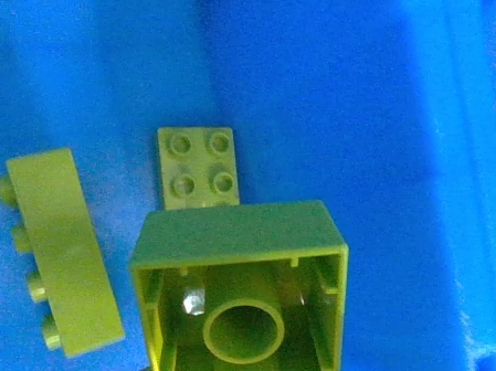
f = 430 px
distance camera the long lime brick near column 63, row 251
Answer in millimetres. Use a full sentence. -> The long lime brick near column 63, row 251 lies at roughly 136 mm from the camera.
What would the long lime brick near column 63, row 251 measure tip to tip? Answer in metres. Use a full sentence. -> The longest side of the long lime brick near column 63, row 251 is approximately 0.065 m.
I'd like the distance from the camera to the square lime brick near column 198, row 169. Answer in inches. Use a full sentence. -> The estimated depth of the square lime brick near column 198, row 169 from the camera is 6.8 in.
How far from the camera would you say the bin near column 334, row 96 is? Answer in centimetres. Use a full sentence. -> From the lens, the bin near column 334, row 96 is about 11.7 cm away.
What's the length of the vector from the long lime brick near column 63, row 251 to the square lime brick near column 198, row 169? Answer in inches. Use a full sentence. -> The long lime brick near column 63, row 251 and the square lime brick near column 198, row 169 are 2.5 in apart.
